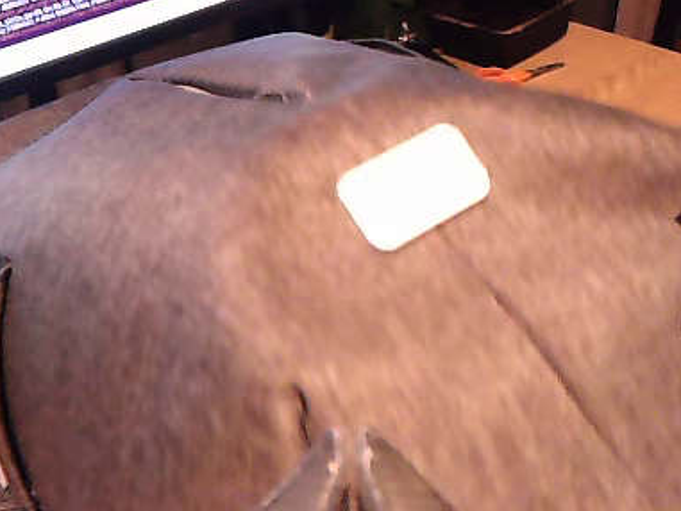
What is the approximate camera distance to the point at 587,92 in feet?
2.557

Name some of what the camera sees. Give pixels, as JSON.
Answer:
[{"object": "grey Google backpack", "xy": [276, 324]}]

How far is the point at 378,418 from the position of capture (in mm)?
206

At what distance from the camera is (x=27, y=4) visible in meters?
0.581

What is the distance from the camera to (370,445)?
0.123 metres

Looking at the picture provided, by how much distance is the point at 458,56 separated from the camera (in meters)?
0.842

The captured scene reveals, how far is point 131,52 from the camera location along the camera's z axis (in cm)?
64.9

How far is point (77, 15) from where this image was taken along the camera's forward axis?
608 mm
